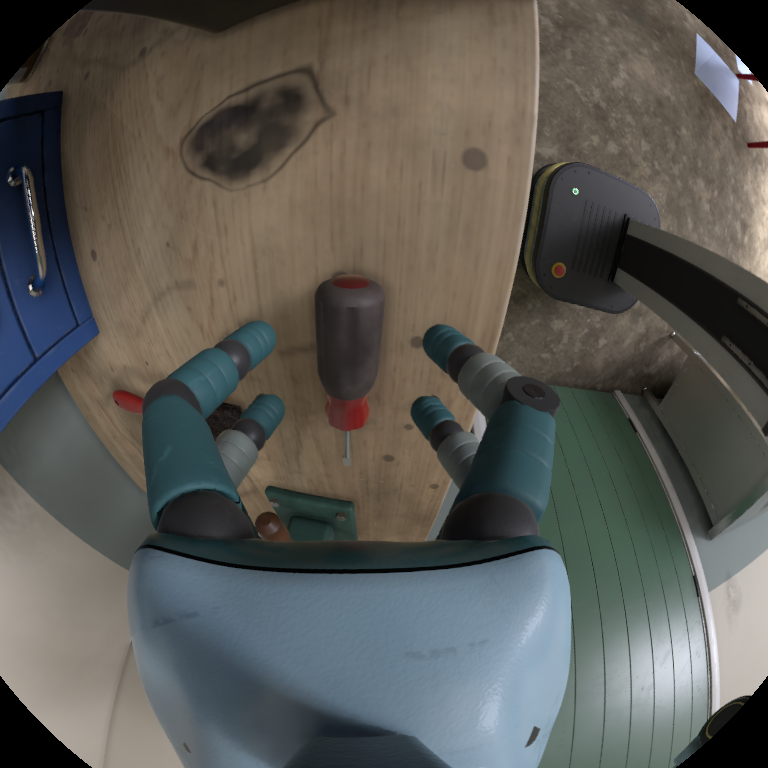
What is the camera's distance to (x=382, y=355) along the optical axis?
0.607 feet

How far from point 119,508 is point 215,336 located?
2.016 feet

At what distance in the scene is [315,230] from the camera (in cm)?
14.0

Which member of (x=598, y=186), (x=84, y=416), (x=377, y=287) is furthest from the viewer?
(x=598, y=186)

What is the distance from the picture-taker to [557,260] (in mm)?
680

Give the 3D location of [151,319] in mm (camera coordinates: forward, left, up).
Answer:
(188, 198, 55)

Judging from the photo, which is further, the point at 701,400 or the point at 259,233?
the point at 701,400

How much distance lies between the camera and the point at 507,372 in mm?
85

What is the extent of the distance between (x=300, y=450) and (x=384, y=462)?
80 mm

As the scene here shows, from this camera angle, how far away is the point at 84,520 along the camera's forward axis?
0.313m

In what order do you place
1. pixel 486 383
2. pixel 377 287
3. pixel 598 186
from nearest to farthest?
pixel 486 383, pixel 377 287, pixel 598 186

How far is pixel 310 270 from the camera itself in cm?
15.5

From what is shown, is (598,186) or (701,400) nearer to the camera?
(598,186)

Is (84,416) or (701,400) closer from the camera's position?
(84,416)

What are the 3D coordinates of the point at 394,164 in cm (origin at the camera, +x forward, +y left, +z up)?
(11.4, -0.5, 10.7)

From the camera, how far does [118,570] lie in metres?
0.371

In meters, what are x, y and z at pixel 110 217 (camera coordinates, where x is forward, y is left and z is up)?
(0.130, 0.218, 0.133)

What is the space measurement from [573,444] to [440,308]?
1.075 m

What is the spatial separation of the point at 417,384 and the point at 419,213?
0.110m

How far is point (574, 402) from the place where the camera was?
1.126 m

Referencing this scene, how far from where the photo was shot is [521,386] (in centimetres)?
7.8

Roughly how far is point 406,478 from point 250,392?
6.38 inches

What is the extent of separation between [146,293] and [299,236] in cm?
14.9
